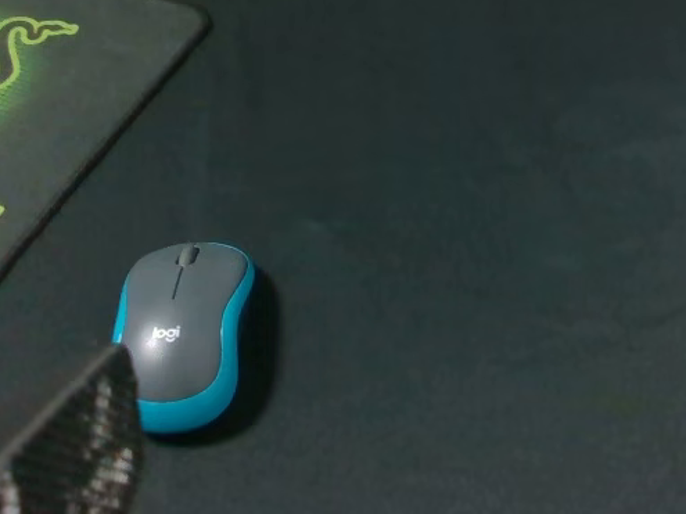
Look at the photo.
Camera-to-mouse range? (in metres) Number only.
=> 0.36
What would you say the width of the mouse is? (in metres) Number only.
=> 0.05
What is the real-world size of the mouse at its longest? (in metres) Number only.
=> 0.09
